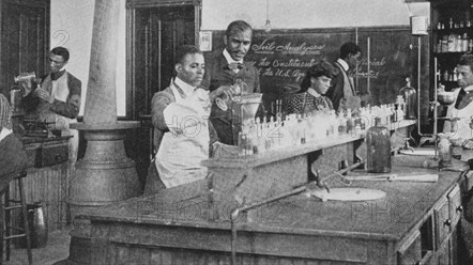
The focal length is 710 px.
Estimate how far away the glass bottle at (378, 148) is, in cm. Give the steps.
Edges: (378, 117), (379, 173)
Physical size ≈ 34.7 cm
Size in pixels = √((379 − 378)² + (173 − 117)²) = 56 px
Distance = focal length × physical size ÷ size in pixels = 710 × 34.7 ÷ 56 = 439.9 cm
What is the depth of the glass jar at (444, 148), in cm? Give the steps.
Edges: (446, 133), (443, 162)
Physical size ≈ 19.4 cm
Size in pixels = √((446 − 443)² + (162 − 133)²) = 29 px
Distance = focal length × physical size ÷ size in pixels = 710 × 19.4 ÷ 29 = 475.0 cm
